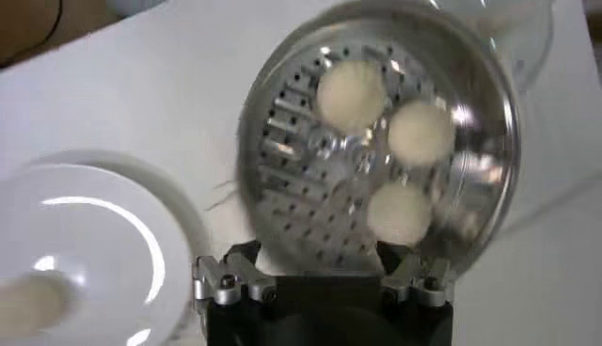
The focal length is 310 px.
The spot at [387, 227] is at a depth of 35.1 cm.
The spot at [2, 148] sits 41.1 cm from the camera.
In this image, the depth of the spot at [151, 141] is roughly 45.0 cm.
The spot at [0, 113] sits 40.6 cm from the camera.
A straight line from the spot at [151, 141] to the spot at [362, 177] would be 30.5 cm long.
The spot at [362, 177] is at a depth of 36.6 cm.
